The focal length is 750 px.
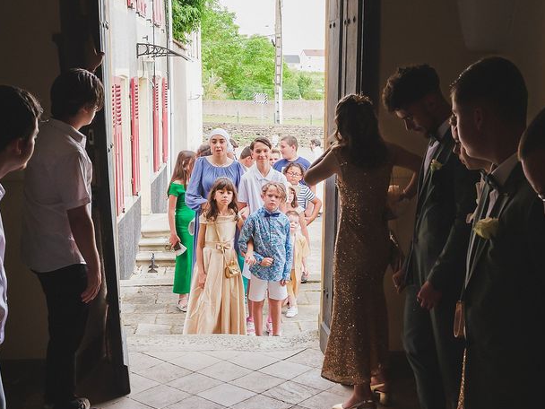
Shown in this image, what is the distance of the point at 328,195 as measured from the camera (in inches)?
198

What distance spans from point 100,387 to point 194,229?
134 inches

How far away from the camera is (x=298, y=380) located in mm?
4619

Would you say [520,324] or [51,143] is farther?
[51,143]

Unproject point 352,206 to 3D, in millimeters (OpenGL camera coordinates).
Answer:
(421, -12, -3962)

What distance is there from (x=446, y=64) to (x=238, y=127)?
3638 cm

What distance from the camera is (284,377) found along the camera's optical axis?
4674 millimetres

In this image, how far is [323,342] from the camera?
5.07 metres

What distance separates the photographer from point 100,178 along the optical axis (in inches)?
163

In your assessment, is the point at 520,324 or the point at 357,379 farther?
the point at 357,379

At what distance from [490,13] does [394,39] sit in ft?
1.87

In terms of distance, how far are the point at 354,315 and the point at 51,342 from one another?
5.14ft

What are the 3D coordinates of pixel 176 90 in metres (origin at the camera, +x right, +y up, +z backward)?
(-2.80, 3.33, -21.95)

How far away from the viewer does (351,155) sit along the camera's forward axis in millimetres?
3895

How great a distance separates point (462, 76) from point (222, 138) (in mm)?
5019

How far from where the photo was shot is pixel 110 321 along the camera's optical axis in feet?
14.3

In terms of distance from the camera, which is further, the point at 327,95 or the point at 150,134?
the point at 150,134

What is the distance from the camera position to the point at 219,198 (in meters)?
6.55

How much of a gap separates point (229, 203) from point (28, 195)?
10.4 feet

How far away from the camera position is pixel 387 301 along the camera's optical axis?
4.79 m

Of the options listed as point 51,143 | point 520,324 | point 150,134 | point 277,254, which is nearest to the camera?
point 520,324

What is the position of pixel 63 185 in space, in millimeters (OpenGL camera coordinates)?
(-965, 89, -3477)

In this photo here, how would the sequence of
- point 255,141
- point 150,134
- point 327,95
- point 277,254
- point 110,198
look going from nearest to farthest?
point 110,198 < point 327,95 < point 277,254 < point 255,141 < point 150,134
